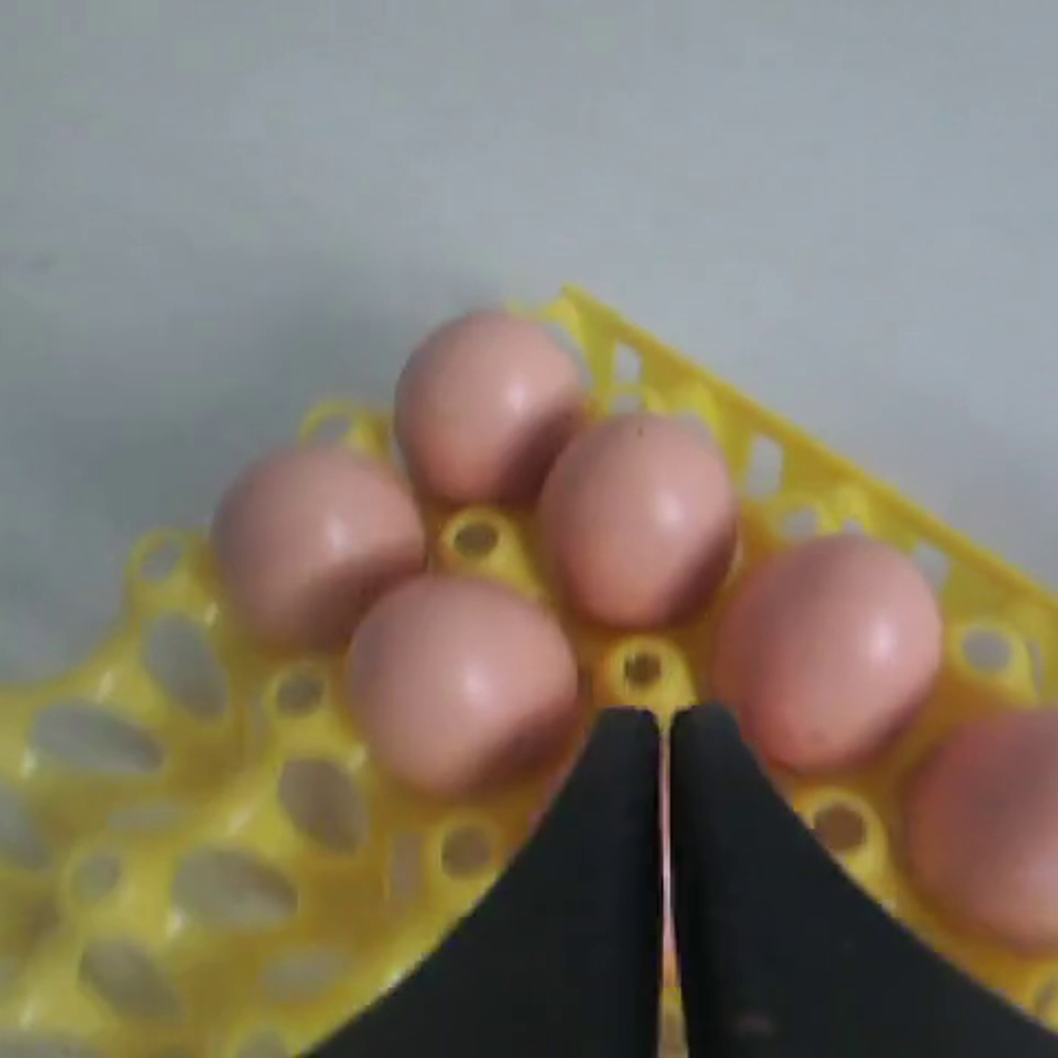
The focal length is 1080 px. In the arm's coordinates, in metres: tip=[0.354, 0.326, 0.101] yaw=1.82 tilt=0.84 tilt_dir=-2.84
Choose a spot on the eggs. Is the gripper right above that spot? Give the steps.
Eggs: at (463, 682)
Where the gripper would land: (680, 921)
Error right in the picture ≈ -0.035 m
Error up in the picture ≈ 0.029 m
Picture right, in the arm's axes = (cos(yaw), sin(yaw)) = (cos(1.82), sin(1.82)) = (-0.247, 0.969)
Picture up, in the arm's axes = (-sin(yaw), cos(yaw)) = (-0.969, -0.247)
Move = error right · picture right + error up · picture up = -0.035 · (-0.247, 0.969) + 0.029 · (-0.969, -0.247) = (-0.019, -0.041) m
Target = tip + move = (0.354, 0.326) + (-0.019, -0.041) = (0.335, 0.285) m
Length of the move = √((-0.019)² + (-0.041)²) = 0.045 m
Lined up (within 0.02 m)? 0.045 ≥ 0.02, so no
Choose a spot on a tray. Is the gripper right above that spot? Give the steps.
Tray: at (82, 880)
Where the gripper would land: (680, 921)
Error right in the picture ≈ -0.106 m
Error up in the picture ≈ 0.002 m
Picture right, in the arm's axes = (cos(yaw), sin(yaw)) = (cos(1.82), sin(1.82)) = (-0.247, 0.969)
Picture up, in the arm's axes = (-sin(yaw), cos(yaw)) = (-0.969, -0.247)
Move = error right · picture right + error up · picture up = -0.106 · (-0.247, 0.969) + 0.002 · (-0.969, -0.247) = (0.024, -0.103) m
Target = tip + move = (0.354, 0.326) + (0.024, -0.103) = (0.378, 0.223) m
Length of the move = √(0.024² + (-0.103)²) = 0.106 m
Lined up (within 0.02 m)? 0.106 ≥ 0.02, so no
